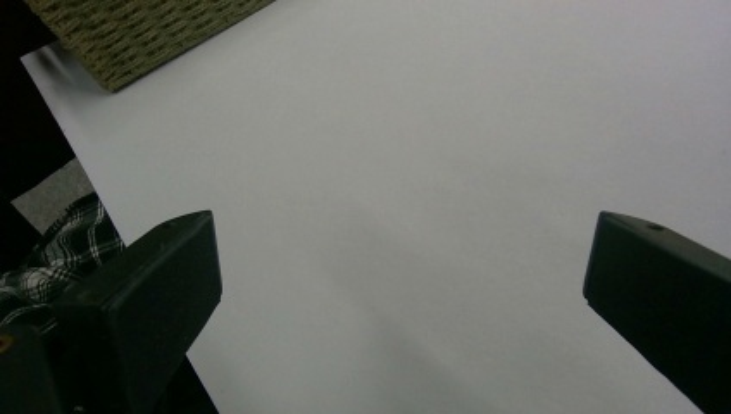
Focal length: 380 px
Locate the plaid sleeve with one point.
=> (61, 250)
